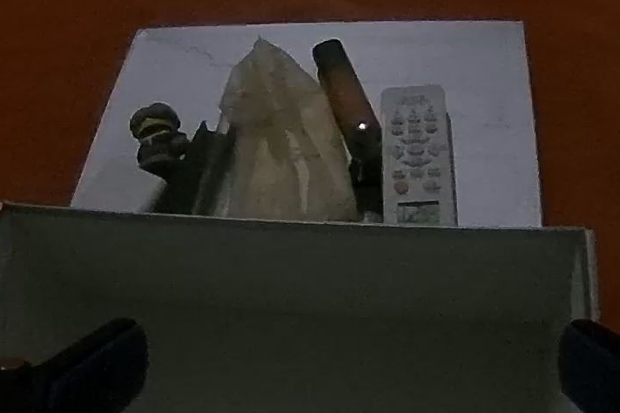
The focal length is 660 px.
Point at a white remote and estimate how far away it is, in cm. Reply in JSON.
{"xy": [416, 156], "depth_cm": 46.8}
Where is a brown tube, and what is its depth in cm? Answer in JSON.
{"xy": [344, 90], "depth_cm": 49.2}
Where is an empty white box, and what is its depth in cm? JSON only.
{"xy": [288, 273], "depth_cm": 38.3}
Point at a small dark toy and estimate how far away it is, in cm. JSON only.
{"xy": [158, 137], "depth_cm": 48.8}
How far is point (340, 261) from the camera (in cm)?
36.5
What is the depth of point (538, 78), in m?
0.552
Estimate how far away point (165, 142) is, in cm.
48.9
